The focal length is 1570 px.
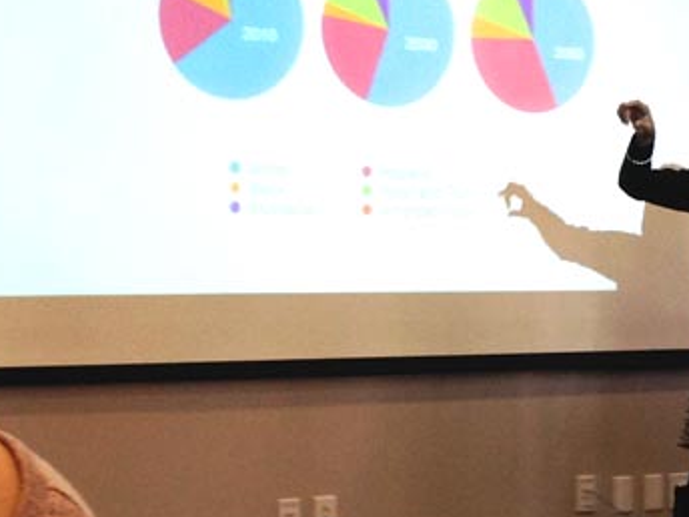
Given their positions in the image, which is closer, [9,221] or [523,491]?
[9,221]

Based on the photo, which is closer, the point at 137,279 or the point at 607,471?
the point at 137,279

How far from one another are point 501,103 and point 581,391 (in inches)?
35.6

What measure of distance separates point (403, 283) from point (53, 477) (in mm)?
3680

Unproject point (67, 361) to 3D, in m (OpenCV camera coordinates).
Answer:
(-0.70, 0.26, 3.94)

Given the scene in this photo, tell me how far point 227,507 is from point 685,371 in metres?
1.59

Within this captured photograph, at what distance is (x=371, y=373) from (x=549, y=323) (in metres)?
0.61

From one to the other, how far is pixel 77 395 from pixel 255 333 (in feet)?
1.70

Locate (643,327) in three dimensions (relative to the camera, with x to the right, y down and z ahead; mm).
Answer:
(899, 211, 4833)

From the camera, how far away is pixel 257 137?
4.19 m

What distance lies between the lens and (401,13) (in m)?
4.42

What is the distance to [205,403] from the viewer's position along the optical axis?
4.15 m

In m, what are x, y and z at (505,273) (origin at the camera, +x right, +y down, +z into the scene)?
(0.46, 0.04, 4.57)

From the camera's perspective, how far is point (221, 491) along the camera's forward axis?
4.18 m

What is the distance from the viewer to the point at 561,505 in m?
4.74

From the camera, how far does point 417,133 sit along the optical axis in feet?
14.5

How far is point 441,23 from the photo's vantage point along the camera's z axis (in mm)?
4479

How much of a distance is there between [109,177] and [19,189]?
242 mm

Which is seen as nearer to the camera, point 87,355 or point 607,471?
point 87,355

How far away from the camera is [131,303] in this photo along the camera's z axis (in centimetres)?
401

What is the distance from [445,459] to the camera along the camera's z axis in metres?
4.54
